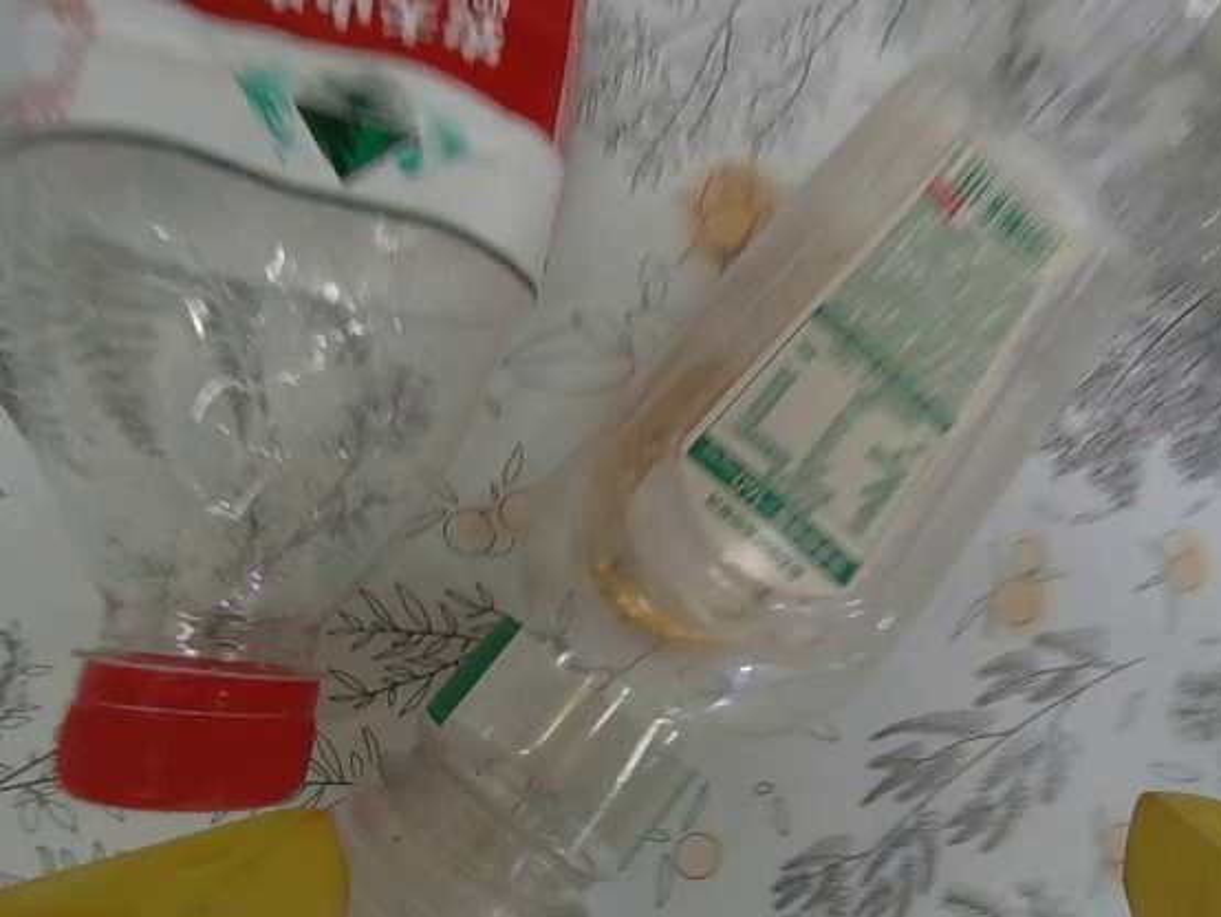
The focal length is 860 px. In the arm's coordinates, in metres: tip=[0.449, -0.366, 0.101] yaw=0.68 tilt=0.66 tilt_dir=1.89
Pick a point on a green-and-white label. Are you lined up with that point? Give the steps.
Green-and-white label: pixel (818, 441)
Spot straight below the gripper: (659, 795)
Offset right in the picture ≈ 0.018 m
Offset up in the picture ≈ 0.051 m
Picture right, in the arm's axes = (cos(yaw), sin(yaw)) = (cos(0.68), sin(0.68)) = (0.778, 0.629)
Picture up, in the arm's axes = (-sin(yaw), cos(yaw)) = (-0.629, 0.778)
Move = offset right * picture right + offset up * picture up = 0.018 * (0.778, 0.629) + 0.051 * (-0.629, 0.778) = (-0.018, 0.051) m
Target = tip + move = (0.449, -0.366) + (-0.018, 0.051) = (0.431, -0.315) m
Distance to move = sqrt((-0.018)^2 + 0.051^2) = 0.054 m
Lined up (within 0.02 m)? 0.054 >= 0.02, so no
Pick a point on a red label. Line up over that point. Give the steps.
Red label: pixel (525, 56)
Spot straight below the gripper: (659, 795)
Offset right in the picture ≈ -0.024 m
Offset up in the picture ≈ 0.122 m
Picture right, in the arm's axes = (cos(yaw), sin(yaw)) = (cos(0.68), sin(0.68)) = (0.778, 0.629)
Picture up, in the arm's axes = (-sin(yaw), cos(yaw)) = (-0.629, 0.778)
Move = offset right * picture right + offset up * picture up = -0.024 * (0.778, 0.629) + 0.122 * (-0.629, 0.778) = (-0.095, 0.080) m
Target = tip + move = (0.449, -0.366) + (-0.095, 0.080) = (0.354, -0.286) m
Distance to move = sqrt((-0.095)^2 + 0.080^2) = 0.124 m
Lined up before moving (within 0.02 m)? 0.124 >= 0.02, so no
